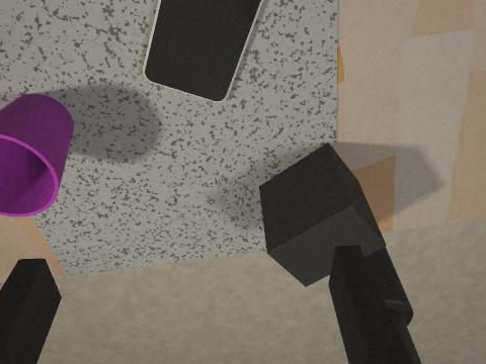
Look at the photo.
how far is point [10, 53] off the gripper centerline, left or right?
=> left: 16.5 cm
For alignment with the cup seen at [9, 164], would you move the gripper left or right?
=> left
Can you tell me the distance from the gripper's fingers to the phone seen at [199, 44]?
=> 26.5 cm
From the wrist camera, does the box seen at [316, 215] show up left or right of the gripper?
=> right
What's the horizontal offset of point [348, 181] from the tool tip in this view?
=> right: 11.6 cm
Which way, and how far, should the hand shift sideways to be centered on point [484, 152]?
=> right: 27.0 cm
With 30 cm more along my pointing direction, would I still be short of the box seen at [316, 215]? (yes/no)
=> no
